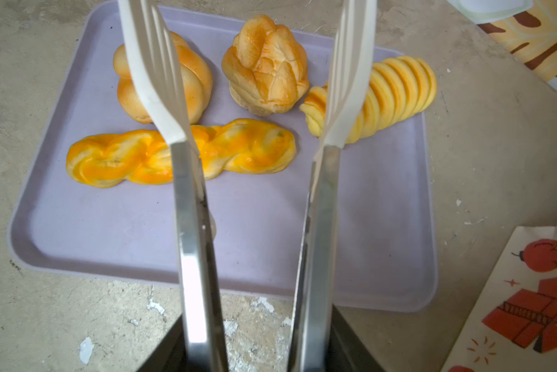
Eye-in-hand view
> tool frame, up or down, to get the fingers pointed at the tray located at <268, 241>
down
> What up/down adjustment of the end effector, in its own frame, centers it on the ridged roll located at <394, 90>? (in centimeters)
up 7.5 centimeters
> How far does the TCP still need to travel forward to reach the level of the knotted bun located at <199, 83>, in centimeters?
15.1 centimeters
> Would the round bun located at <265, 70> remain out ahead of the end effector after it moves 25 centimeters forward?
nope
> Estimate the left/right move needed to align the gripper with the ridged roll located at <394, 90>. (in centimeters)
right 13.2 centimeters
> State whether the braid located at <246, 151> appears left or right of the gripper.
left
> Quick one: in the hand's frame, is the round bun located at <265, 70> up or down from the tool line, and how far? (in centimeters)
up 9.0 centimeters
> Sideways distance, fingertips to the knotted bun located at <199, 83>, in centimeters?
left 5.7 centimeters
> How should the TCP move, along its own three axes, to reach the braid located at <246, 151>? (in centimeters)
left 1.3 centimeters, up 2.9 centimeters, forward 12.0 centimeters
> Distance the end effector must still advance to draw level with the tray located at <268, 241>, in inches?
3.7 inches
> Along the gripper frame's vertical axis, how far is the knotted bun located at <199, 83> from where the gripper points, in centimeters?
up 8.0 centimeters
